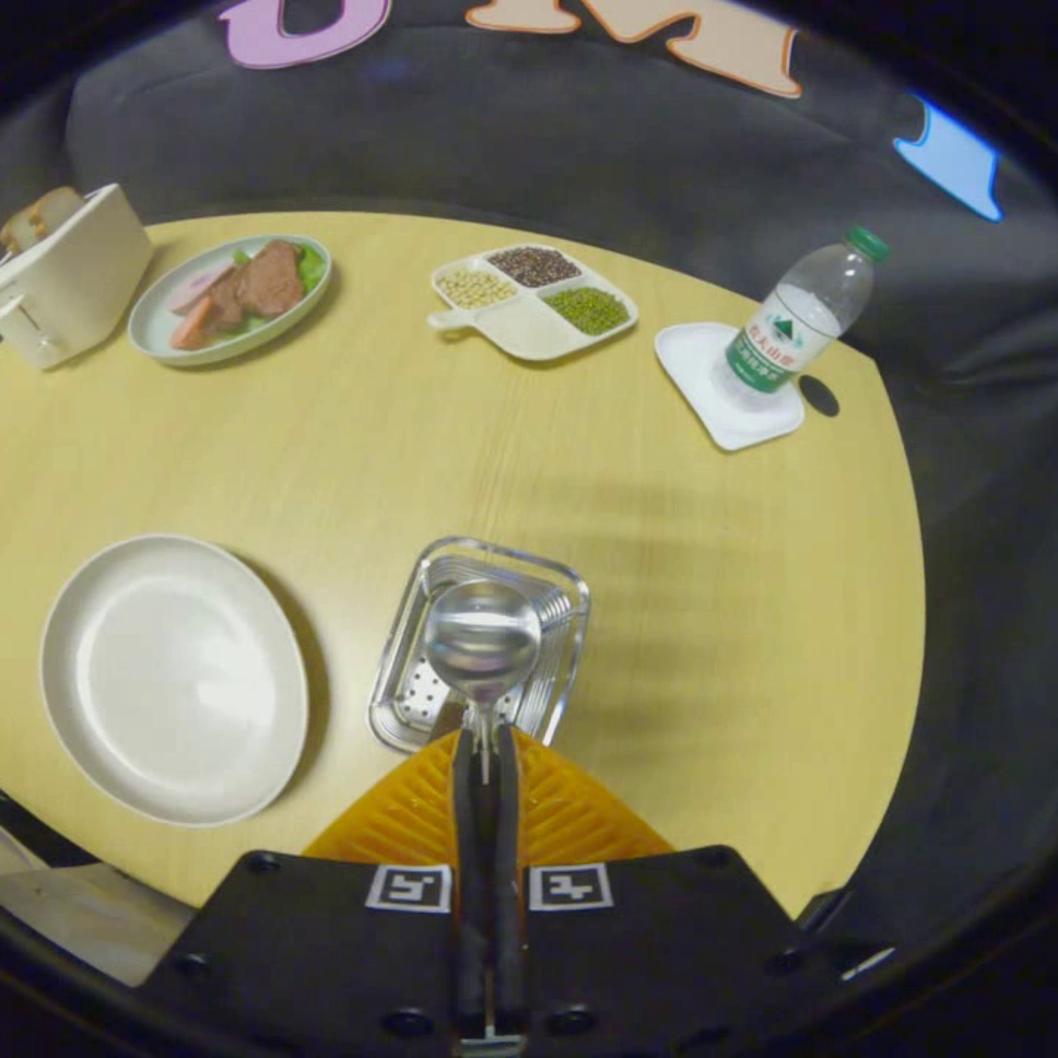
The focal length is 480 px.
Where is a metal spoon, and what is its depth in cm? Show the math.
Position in the image: (478, 626)
Edges: (453, 691), (539, 651)
Size in the image = √((539 - 453)² + (691 - 651)²) = 95 px
Real size ≈ 3.4 cm
Distance from the camera = focal length × real size / size in the image = 480 × 3.4 / 95 = 17.2 cm
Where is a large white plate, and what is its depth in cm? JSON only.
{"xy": [171, 673], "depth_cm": 25.5}
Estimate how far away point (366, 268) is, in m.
0.400
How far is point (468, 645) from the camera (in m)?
0.162
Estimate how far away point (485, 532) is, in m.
0.315
